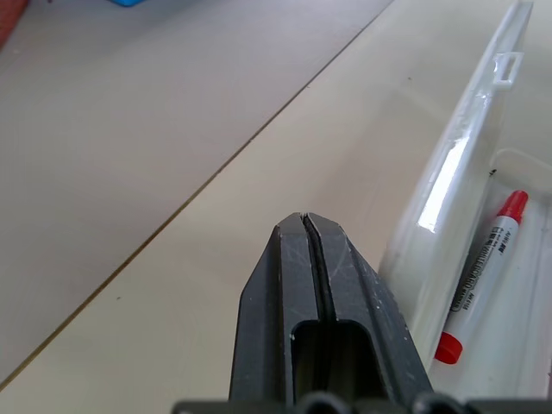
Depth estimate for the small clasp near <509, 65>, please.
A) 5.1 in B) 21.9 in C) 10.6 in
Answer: A)
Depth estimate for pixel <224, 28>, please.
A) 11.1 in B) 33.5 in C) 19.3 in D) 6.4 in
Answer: A)
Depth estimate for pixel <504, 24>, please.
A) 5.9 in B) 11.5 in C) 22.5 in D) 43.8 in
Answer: A)
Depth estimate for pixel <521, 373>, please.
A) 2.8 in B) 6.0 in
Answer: B)
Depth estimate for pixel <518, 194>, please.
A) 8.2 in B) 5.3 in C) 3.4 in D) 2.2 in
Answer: A)
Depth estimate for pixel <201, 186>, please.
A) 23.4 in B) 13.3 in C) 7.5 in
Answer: C)
